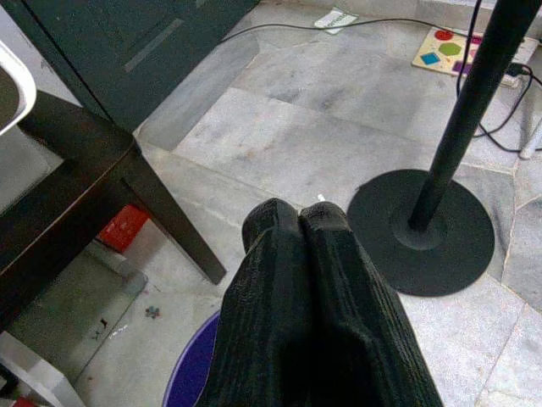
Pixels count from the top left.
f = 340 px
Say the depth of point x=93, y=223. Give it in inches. About 16.0 inches.
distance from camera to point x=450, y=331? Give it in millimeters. About 629 millimeters.
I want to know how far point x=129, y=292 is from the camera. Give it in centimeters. About 75.1 centimeters.
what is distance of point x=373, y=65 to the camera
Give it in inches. About 39.4 inches.
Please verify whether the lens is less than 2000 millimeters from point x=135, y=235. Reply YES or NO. YES.
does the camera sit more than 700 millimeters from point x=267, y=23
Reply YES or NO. YES.
